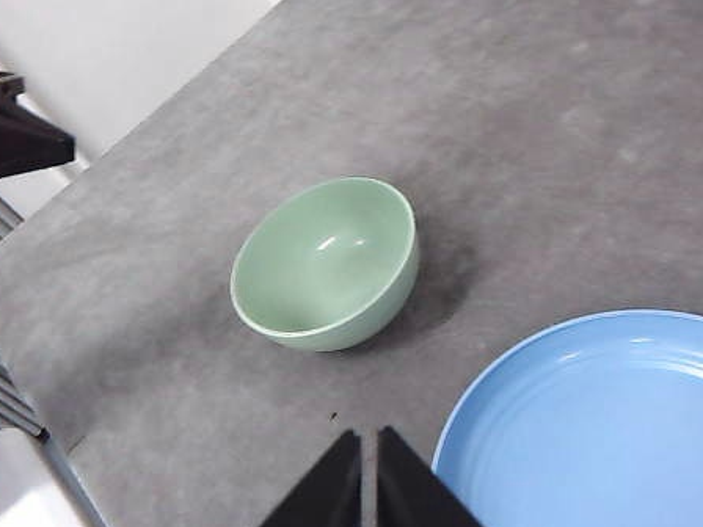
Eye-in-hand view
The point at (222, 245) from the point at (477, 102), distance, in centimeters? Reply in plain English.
The segment joining the point at (222, 245) and the point at (477, 102) has a length of 24.5 centimeters.
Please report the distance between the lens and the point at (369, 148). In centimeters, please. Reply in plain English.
The point at (369, 148) has a depth from the camera of 60.7 centimeters.
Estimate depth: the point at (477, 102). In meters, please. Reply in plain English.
The point at (477, 102) is at a depth of 0.588 meters.
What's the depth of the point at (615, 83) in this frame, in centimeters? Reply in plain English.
In camera coordinates, the point at (615, 83) has a depth of 53.6 centimeters.
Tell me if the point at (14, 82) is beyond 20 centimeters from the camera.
yes
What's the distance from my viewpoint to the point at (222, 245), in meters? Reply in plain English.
Measured from the camera, the point at (222, 245) is 0.604 meters away.
